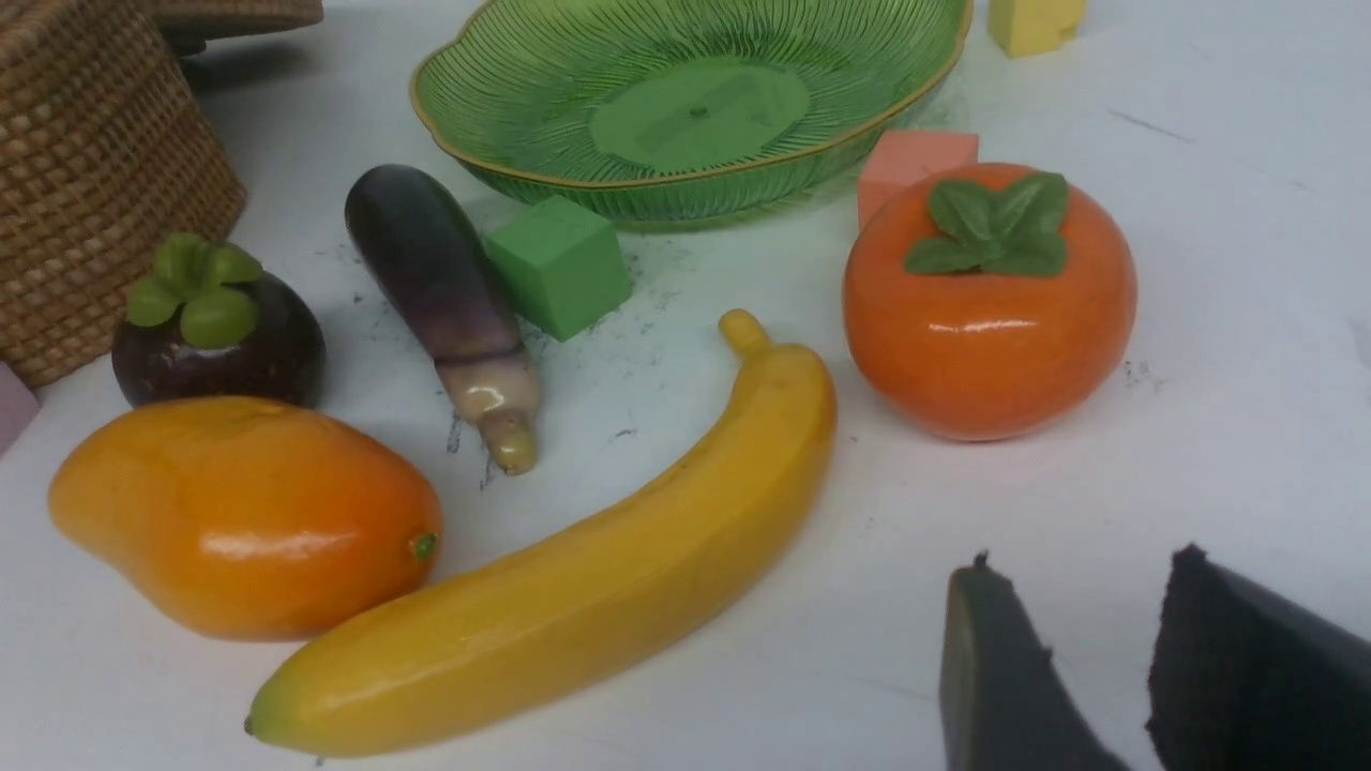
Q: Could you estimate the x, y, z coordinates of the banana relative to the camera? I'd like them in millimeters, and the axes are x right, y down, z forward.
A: (-47, 54, 224)
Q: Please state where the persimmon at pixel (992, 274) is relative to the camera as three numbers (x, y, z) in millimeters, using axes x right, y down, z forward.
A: (77, -35, 261)
